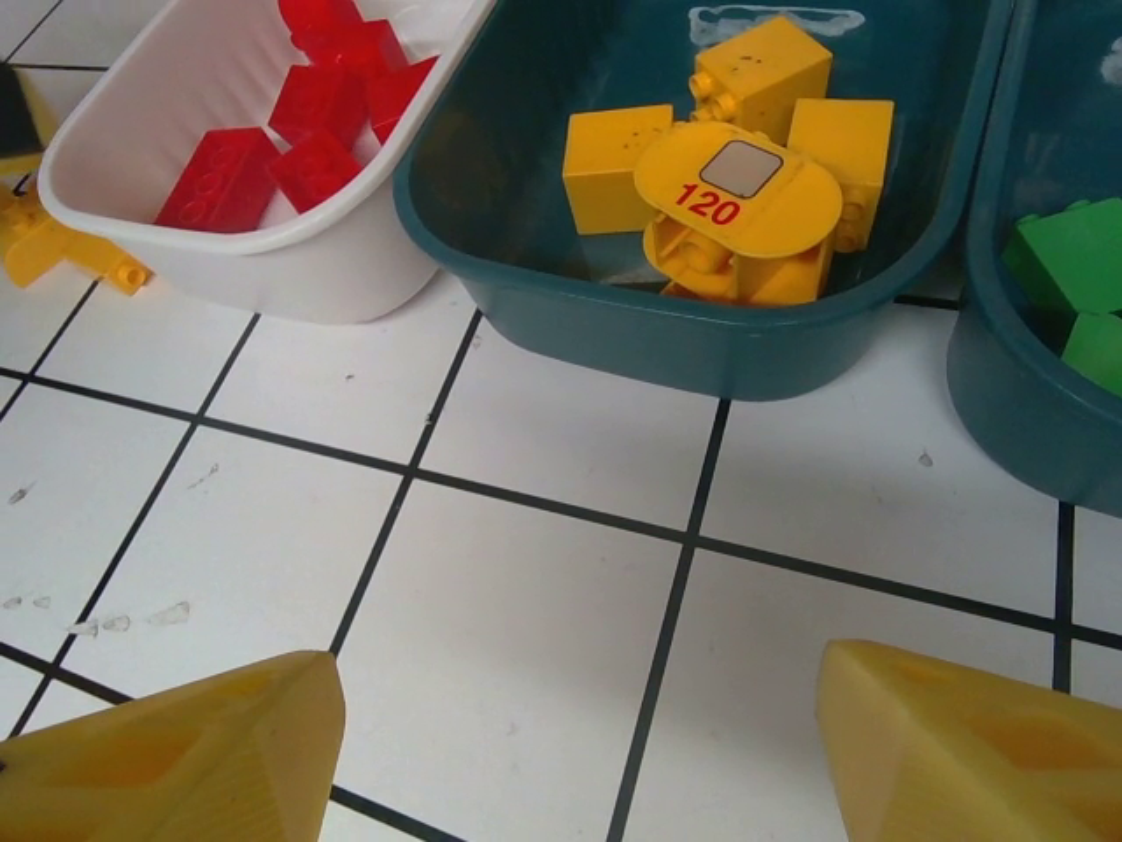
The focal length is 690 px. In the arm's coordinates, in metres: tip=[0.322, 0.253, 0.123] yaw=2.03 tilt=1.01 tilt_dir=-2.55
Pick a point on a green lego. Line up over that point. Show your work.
Green lego: at (1065, 255)
Spot straight below the gripper: (658, 759)
Gap right in the image ≈ 0.135 m
Gap up in the image ≈ 0.132 m
Image right, in the arm's axes = (cos(yaw), sin(yaw)) = (cos(2.03), sin(2.03)) = (-0.443, 0.896)
Image up, in the arm's axes = (-sin(yaw), cos(yaw)) = (-0.896, -0.443)
Move = gap right × image right + gap up × image up = 0.135 × (-0.443, 0.896) + 0.132 × (-0.896, -0.443) = (-0.178, 0.062) m
New position = tip + move = (0.322, 0.253) + (-0.178, 0.062) = (0.144, 0.315) m
Length of the move = √((-0.178)² + 0.062²) = 0.188 m
Lined up before the move (within 0.02 m)? 0.188 ≥ 0.02, so no
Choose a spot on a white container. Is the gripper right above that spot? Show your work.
White container: at (207, 65)
Spot straight below the gripper: (658, 759)
Gap right in the image ≈ -0.179 m
Gap up in the image ≈ 0.288 m
Image right, in the arm's axes = (cos(yaw), sin(yaw)) = (cos(2.03), sin(2.03)) = (-0.443, 0.896)
Image up, in the arm's axes = (-sin(yaw), cos(yaw)) = (-0.896, -0.443)
Move = gap right × image right + gap up × image up = -0.179 × (-0.443, 0.896) + 0.288 × (-0.896, -0.443) = (-0.179, -0.288) m
New position = tip + move = (0.322, 0.253) + (-0.179, -0.288) = (0.143, -0.035) m
Length of the move = √((-0.179)² + (-0.288)²) = 0.339 m
Lined up (within 0.02 m)? 0.339 ≥ 0.02, so no
